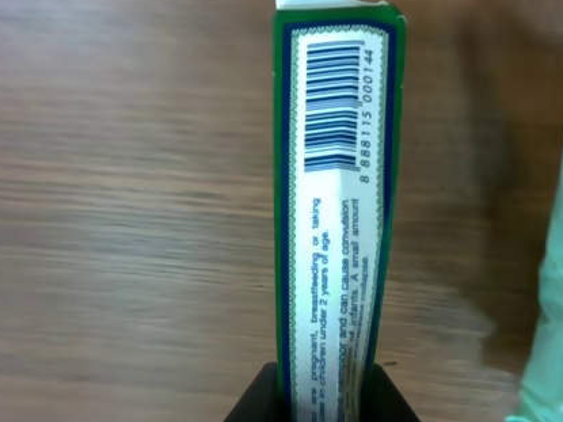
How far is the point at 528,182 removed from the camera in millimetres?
118

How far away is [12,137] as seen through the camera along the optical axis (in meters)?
0.138

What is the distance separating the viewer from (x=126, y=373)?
0.179 meters

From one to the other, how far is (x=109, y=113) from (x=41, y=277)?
7.0 centimetres

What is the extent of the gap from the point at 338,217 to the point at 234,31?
65mm

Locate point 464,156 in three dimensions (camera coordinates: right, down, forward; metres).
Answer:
(0.051, -0.015, 0.118)

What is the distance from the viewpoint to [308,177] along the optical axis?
7.4 cm

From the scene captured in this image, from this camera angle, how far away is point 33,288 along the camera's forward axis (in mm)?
165

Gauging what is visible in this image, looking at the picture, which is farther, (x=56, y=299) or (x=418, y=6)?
(x=56, y=299)

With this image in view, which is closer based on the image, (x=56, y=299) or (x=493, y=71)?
(x=493, y=71)

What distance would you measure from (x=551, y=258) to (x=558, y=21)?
0.057m

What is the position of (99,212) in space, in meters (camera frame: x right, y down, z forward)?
(-0.057, 0.001, 0.146)

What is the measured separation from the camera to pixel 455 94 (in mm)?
111

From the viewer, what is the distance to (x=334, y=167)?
74mm

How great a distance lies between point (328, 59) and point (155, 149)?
0.076 meters

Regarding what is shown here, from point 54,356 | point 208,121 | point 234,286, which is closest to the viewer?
point 208,121

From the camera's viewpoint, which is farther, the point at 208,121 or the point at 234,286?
the point at 234,286

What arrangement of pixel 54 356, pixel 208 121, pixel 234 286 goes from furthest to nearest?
pixel 54 356 → pixel 234 286 → pixel 208 121

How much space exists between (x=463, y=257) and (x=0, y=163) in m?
0.146

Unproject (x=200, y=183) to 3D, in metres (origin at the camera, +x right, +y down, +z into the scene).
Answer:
(-0.024, -0.008, 0.135)

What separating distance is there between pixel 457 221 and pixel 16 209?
0.140 meters

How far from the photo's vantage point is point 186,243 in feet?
0.479

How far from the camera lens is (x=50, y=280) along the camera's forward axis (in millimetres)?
162
